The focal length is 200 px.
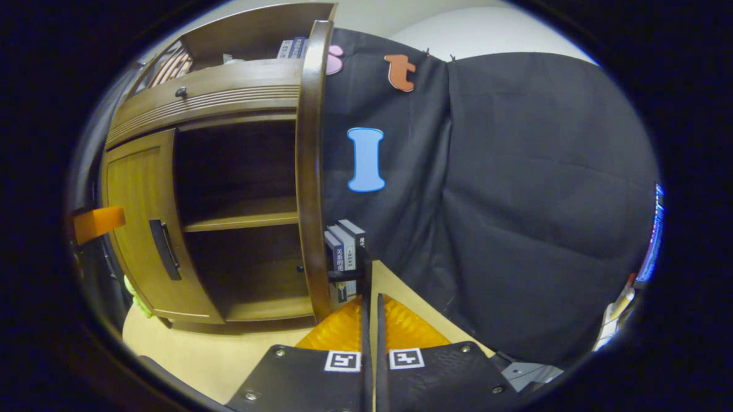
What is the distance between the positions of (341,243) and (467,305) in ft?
2.592

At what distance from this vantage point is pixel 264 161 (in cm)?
58.6

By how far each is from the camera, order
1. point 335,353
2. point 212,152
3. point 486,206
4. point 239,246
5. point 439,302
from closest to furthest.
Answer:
point 335,353 < point 212,152 < point 239,246 < point 486,206 < point 439,302

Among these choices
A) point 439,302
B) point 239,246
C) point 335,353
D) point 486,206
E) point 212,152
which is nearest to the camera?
point 335,353

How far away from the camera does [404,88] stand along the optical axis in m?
0.868

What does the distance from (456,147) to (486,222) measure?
1.498ft

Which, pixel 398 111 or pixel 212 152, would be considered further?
pixel 398 111

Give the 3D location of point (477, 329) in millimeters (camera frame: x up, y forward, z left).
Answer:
(-723, 723, -581)

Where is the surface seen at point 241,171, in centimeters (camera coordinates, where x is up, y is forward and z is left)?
(13.6, 56.0, 41.5)

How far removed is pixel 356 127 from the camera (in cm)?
82.7

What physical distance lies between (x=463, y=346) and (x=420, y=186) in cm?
96.7

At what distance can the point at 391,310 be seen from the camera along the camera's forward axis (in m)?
0.109

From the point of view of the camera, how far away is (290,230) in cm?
70.7

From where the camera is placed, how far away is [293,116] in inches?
12.33

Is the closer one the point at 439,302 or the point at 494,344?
the point at 494,344

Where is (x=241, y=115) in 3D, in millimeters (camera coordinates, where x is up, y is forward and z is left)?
(184, 266, 218)

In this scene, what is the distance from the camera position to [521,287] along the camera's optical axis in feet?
1.900

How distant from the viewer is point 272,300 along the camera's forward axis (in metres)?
0.454

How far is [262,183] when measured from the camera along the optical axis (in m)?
0.600

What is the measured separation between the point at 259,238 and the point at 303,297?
0.321 m

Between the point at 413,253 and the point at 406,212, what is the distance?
0.927ft

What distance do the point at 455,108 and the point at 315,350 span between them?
1.198 m
